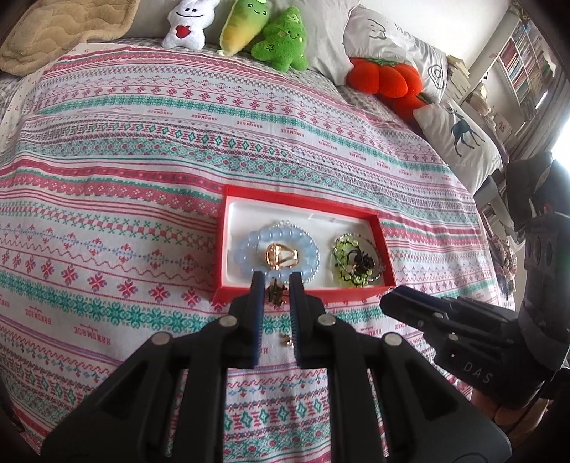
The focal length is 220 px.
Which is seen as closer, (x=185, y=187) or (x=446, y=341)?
(x=446, y=341)

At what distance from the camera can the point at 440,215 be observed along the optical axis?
1.383 feet

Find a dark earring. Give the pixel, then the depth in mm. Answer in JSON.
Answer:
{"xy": [275, 291], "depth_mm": 128}

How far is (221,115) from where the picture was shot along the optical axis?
308mm

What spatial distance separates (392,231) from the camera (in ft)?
1.049

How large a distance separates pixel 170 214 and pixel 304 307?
0.559 feet

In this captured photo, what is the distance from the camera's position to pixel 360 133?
1.356 ft

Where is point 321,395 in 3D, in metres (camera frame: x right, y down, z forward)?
(0.046, 0.170, 0.166)

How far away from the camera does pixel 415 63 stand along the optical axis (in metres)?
0.659

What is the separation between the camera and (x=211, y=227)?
22.4cm

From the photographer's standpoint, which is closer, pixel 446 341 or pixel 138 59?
pixel 446 341

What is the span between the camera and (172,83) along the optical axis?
0.283 meters

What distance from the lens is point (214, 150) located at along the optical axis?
256 millimetres

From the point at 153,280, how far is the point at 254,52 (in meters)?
0.575

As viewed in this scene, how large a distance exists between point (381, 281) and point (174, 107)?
0.374 m

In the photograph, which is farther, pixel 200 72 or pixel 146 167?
pixel 200 72

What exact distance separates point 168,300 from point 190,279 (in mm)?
29

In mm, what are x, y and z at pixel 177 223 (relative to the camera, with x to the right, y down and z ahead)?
(-97, -2, 202)
